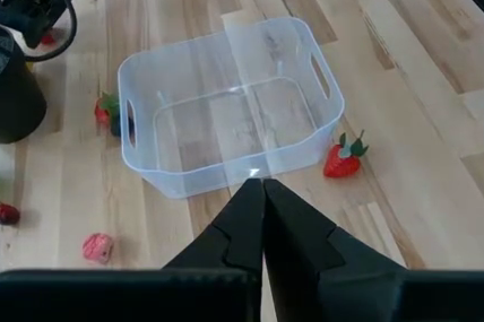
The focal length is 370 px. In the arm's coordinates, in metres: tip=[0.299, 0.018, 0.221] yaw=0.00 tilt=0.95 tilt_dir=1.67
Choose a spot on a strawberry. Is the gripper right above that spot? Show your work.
Strawberry: pixel (343, 157)
Where the gripper would land: (289, 314)
Offset right in the picture ≈ 0.062 m
Offset up in the picture ≈ 0.131 m
Picture right, in the arm's axes = (cos(yaw), sin(yaw)) = (cos(0.00), sin(0.00)) = (1.000, 0.000)
Picture up, in the arm's axes = (-sin(yaw), cos(yaw)) = (0.000, 1.000)
Move = offset right · picture right + offset up · picture up = 0.062 · (1.000, 0.000) + 0.131 · (0.000, 1.000) = (0.062, 0.131) m
Target = tip + move = (0.299, 0.018) + (0.062, 0.131) = (0.361, 0.149) m
Length of the move = √(0.062² + 0.131²) = 0.145 m
Lined up (within 0.02 m)? 0.145 ≥ 0.02, so no
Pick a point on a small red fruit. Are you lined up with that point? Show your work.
Small red fruit: pixel (7, 215)
Where the gripper would land: (289, 314)
Offset right in the picture ≈ -0.272 m
Offset up in the picture ≈ 0.091 m
Picture right, in the arm's axes = (cos(yaw), sin(yaw)) = (cos(0.00), sin(0.00)) = (1.000, 0.000)
Picture up, in the arm's axes = (-sin(yaw), cos(yaw)) = (0.000, 1.000)
Move = offset right · picture right + offset up · picture up = -0.272 · (1.000, 0.000) + 0.091 · (0.000, 1.000) = (-0.272, 0.091) m
Target = tip + move = (0.299, 0.018) + (-0.272, 0.091) = (0.027, 0.109) m
Length of the move = √((-0.272)² + 0.091²) = 0.287 m
Lined up (within 0.02 m)? 0.287 ≥ 0.02, so no
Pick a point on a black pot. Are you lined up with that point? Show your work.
Black pot: pixel (1, 113)
Where the gripper would land: (289, 314)
Offset right in the picture ≈ -0.285 m
Offset up in the picture ≈ 0.189 m
Picture right, in the arm's axes = (cos(yaw), sin(yaw)) = (cos(0.00), sin(0.00)) = (1.000, 0.000)
Picture up, in the arm's axes = (-sin(yaw), cos(yaw)) = (0.000, 1.000)
Move = offset right · picture right + offset up · picture up = -0.285 · (1.000, 0.000) + 0.189 · (0.000, 1.000) = (-0.285, 0.189) m
Target = tip + move = (0.299, 0.018) + (-0.285, 0.189) = (0.014, 0.207) m
Length of the move = √((-0.285)² + 0.189²) = 0.342 m
Lined up (within 0.02 m)? 0.342 ≥ 0.02, so no
